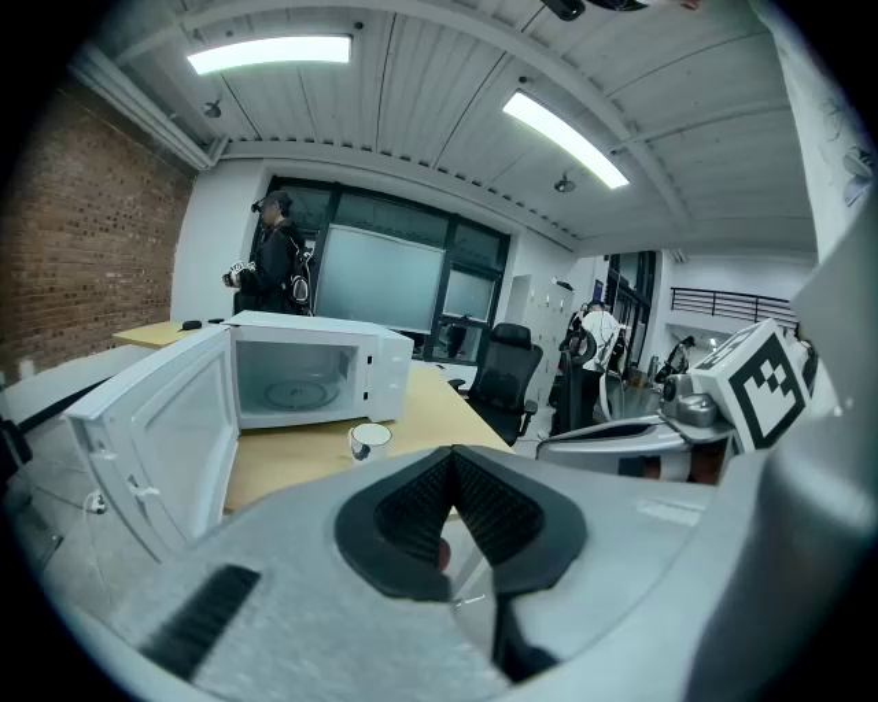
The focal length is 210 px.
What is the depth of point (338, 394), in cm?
56.8
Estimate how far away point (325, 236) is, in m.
1.893
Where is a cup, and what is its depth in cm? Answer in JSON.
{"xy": [368, 440], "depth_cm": 35.0}
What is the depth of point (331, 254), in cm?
196.4
